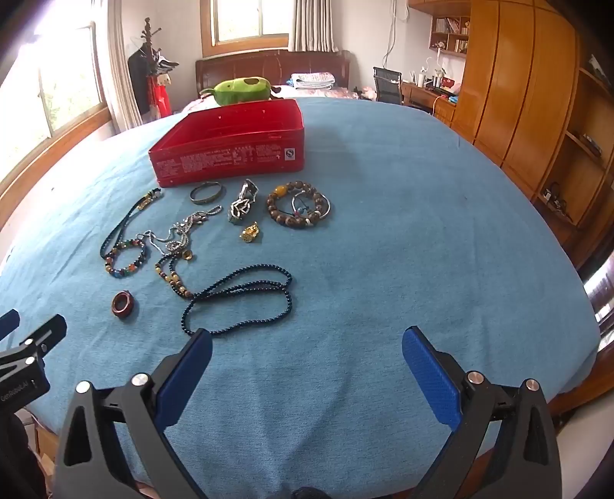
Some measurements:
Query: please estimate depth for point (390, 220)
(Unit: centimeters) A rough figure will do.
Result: roughly 27 cm
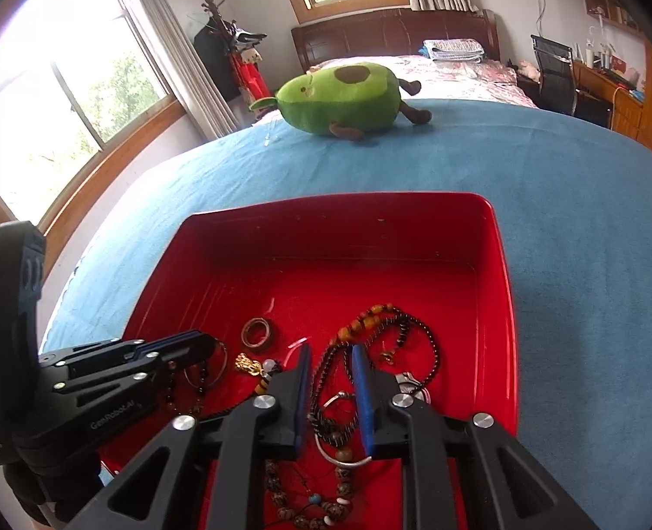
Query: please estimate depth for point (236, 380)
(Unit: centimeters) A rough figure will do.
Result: roughly 18 cm
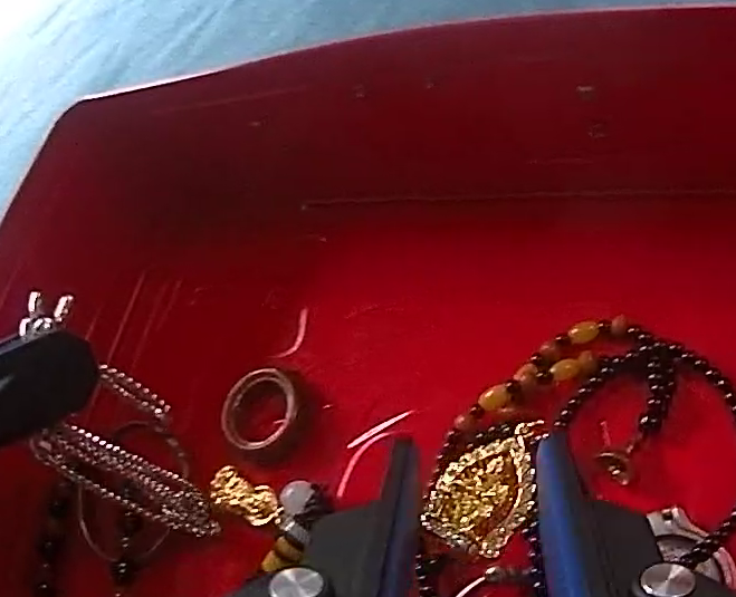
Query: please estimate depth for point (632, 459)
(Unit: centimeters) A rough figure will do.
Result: roughly 15 cm
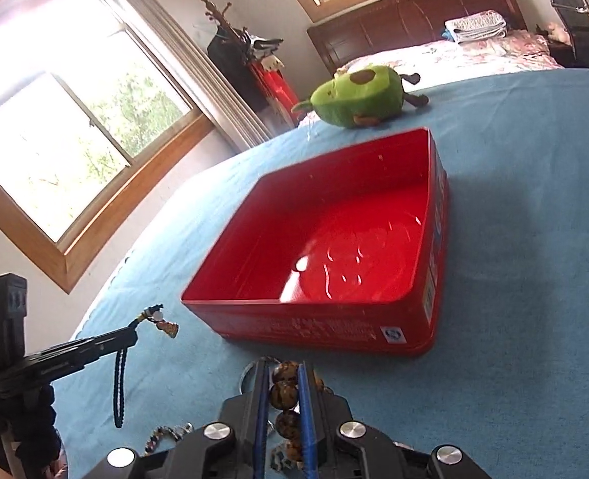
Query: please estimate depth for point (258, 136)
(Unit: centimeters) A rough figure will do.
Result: roughly 224 cm
